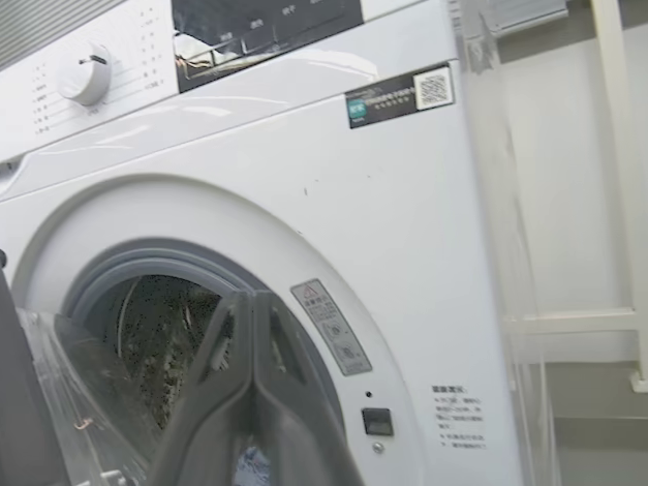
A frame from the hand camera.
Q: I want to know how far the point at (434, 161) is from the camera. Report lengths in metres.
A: 0.305
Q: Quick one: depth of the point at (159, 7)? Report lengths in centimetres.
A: 37.2
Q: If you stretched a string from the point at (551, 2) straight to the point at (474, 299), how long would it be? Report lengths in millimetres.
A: 875
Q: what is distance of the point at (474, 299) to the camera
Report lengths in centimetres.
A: 31.7
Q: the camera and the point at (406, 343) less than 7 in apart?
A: no
